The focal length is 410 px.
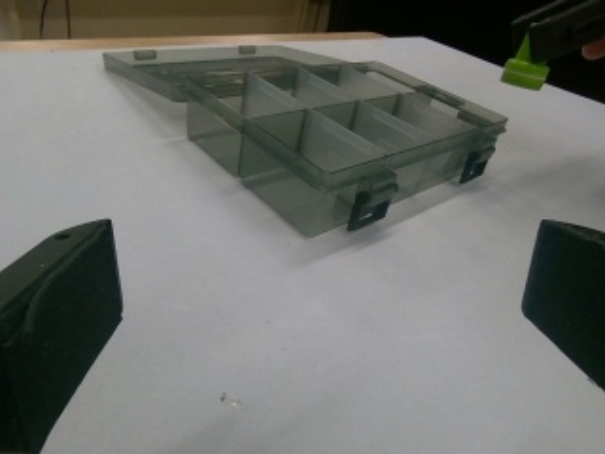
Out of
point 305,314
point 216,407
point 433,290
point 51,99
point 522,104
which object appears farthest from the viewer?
point 522,104

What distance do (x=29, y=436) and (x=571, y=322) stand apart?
95mm

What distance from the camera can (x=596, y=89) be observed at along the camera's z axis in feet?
3.357

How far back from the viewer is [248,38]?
1.966 ft

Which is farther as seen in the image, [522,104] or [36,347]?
[522,104]

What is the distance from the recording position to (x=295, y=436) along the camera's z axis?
136 mm

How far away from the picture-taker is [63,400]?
0.070m

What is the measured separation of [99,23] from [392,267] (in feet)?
5.206

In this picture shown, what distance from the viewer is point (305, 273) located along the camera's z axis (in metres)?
0.199

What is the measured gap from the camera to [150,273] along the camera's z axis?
0.178m

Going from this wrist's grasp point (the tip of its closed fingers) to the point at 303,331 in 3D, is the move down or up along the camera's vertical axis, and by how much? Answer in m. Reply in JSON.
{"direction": "down", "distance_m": 0.042}

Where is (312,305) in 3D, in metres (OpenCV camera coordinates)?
(0.004, 0.035, 0.183)

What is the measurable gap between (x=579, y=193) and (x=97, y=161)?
1.168ft

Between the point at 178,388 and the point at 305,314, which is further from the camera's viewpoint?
the point at 305,314

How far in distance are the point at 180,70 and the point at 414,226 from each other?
0.883ft

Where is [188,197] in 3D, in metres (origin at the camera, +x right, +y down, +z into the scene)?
(-0.064, -0.016, 0.226)

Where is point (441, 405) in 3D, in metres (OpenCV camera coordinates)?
(0.052, 0.067, 0.157)

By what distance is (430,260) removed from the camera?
8.96 inches

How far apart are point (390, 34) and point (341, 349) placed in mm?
1516

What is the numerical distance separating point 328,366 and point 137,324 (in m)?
0.076

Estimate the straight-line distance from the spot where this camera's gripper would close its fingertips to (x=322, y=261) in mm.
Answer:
97

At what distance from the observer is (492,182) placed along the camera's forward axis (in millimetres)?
320

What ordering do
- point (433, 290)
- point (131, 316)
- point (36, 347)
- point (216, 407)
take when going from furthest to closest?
1. point (433, 290)
2. point (131, 316)
3. point (216, 407)
4. point (36, 347)

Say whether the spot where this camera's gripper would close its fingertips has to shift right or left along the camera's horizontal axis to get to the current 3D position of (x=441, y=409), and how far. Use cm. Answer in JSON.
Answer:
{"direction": "right", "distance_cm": 4.9}

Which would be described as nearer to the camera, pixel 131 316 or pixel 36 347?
pixel 36 347

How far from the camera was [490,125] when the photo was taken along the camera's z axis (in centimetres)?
28.7

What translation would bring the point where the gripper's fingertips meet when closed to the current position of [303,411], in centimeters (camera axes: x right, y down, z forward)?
(-0.3, 6.2, 3.1)
